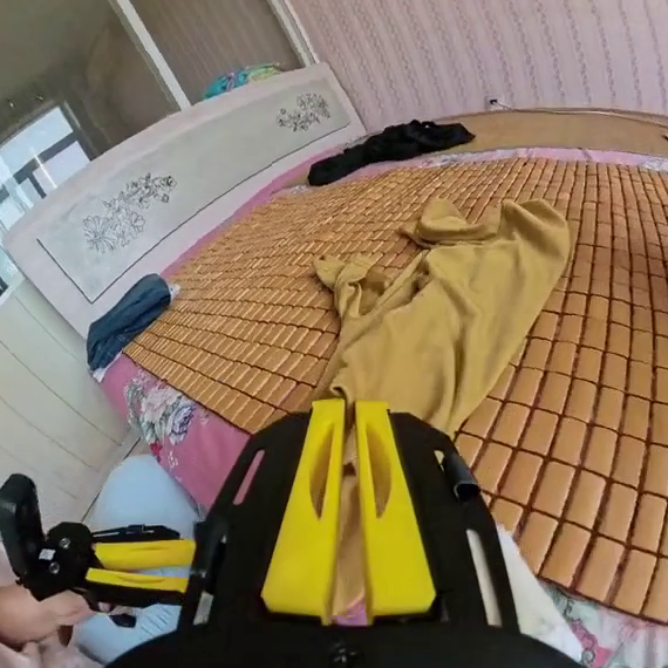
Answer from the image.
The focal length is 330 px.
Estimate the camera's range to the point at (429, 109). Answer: 160.2 centimeters.
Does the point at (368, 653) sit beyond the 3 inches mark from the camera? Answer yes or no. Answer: No.
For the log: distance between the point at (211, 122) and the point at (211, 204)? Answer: 39.7 centimeters.
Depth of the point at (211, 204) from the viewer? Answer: 131.7 centimeters.
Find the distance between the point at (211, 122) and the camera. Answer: 127.8 centimeters.
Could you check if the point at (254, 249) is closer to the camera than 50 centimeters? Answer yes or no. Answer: No.
